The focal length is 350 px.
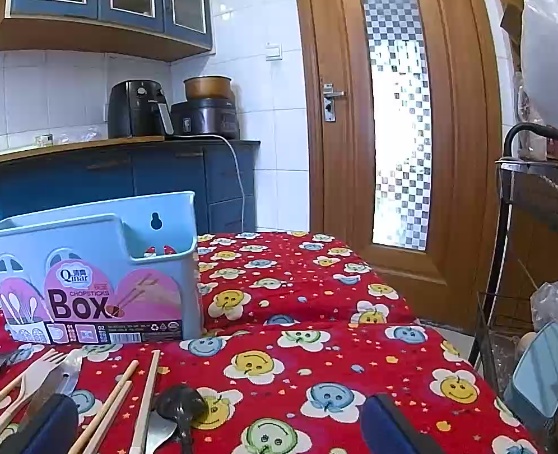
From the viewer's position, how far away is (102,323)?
23.7 cm

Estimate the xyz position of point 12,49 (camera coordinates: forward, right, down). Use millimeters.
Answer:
(935, -984, -800)

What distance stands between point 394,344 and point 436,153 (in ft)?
4.295

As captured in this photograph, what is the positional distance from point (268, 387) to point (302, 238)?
37.6cm

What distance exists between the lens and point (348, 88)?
4.723ft

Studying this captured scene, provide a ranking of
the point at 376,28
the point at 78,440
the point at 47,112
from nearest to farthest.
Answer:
the point at 78,440 → the point at 47,112 → the point at 376,28

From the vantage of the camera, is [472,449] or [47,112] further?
[47,112]

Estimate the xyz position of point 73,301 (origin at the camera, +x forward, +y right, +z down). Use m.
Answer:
(0.227, -0.158, 0.053)

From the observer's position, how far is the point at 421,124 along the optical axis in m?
1.347

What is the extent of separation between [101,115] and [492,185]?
173.1 cm

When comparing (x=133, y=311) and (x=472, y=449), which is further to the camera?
(x=133, y=311)

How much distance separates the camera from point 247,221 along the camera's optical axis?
66.34 inches

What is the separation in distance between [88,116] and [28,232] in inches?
55.32

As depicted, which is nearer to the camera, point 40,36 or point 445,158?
point 40,36

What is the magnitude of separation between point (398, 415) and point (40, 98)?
1.554 m

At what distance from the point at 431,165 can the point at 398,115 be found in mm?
250

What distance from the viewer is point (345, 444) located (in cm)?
14.6

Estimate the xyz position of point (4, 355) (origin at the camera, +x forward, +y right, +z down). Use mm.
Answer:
(196, -219, 94)

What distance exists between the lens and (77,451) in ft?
0.409

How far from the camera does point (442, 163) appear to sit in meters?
1.331

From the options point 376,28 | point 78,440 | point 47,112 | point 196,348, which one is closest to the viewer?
point 78,440

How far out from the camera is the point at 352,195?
5.040 feet

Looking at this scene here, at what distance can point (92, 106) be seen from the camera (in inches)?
53.23
